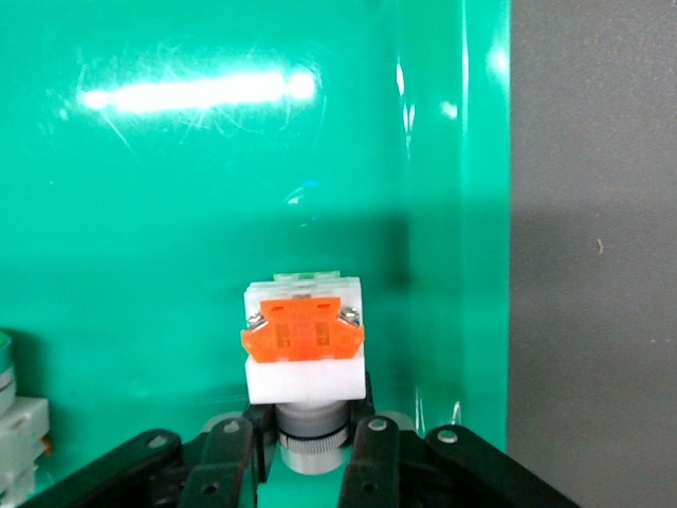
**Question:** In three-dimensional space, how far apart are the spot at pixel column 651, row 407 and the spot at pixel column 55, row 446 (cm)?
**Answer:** 23.8

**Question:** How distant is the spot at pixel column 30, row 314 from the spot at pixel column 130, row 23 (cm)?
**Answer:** 10.8

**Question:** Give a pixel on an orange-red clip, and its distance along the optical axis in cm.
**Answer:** column 305, row 349, 12.5 cm

